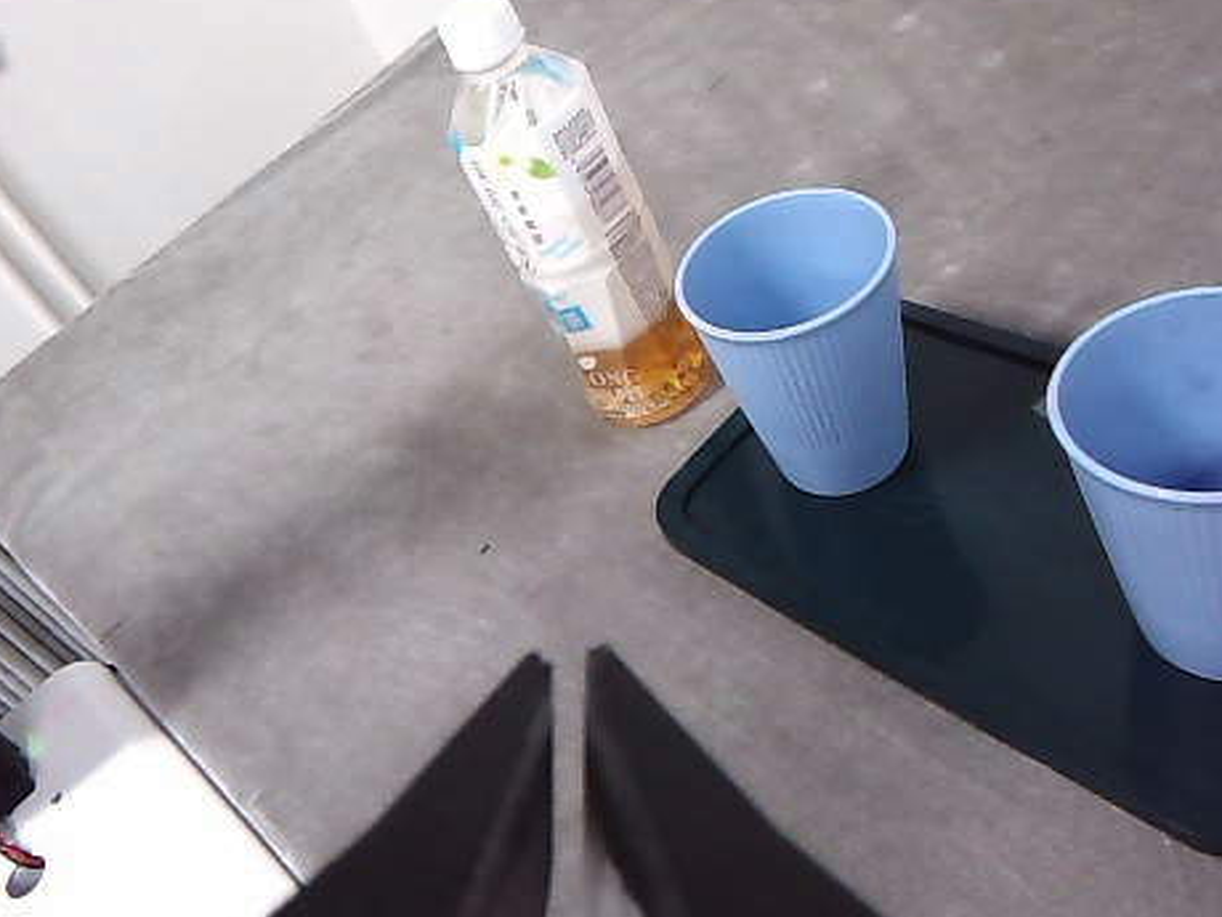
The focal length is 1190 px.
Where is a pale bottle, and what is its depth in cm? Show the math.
Pixel: (569, 208)
Endpoints: (501, 240), (636, 176)
Size in the image = sqrt((636 - 501)^2 + (240 - 176)^2) = 149 px
Real size: about 6.3 cm
Depth = focal length * real size / size in the image = 1190 * 6.3 / 149 = 50.3 cm
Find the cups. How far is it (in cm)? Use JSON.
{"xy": [800, 328], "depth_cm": 41.8}
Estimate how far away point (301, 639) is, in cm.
56.1
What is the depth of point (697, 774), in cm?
9.4
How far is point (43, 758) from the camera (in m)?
0.57
